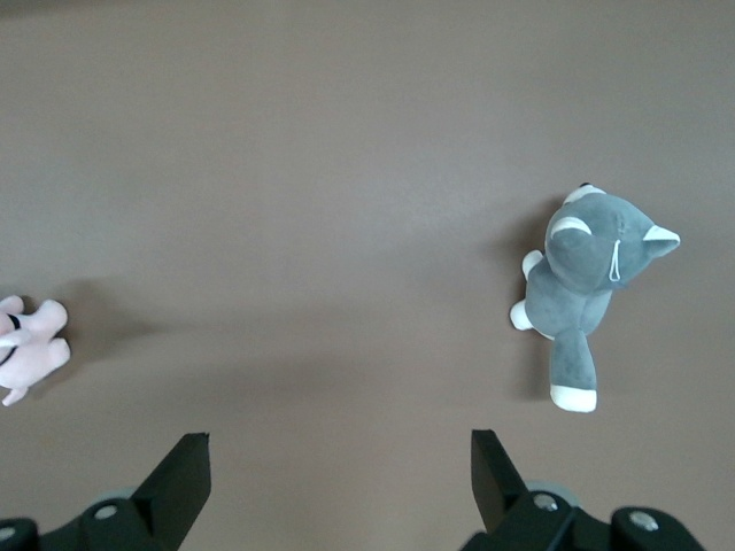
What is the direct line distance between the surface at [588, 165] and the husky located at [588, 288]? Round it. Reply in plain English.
Close to 21 cm.
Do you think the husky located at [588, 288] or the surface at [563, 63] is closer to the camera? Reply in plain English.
The husky located at [588, 288] is nearer the lens.
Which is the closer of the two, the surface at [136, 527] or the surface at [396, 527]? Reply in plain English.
That would be the surface at [136, 527].
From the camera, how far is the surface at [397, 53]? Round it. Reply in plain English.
It's 61 cm away.
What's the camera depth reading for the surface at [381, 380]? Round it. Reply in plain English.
About 64 cm from the camera.
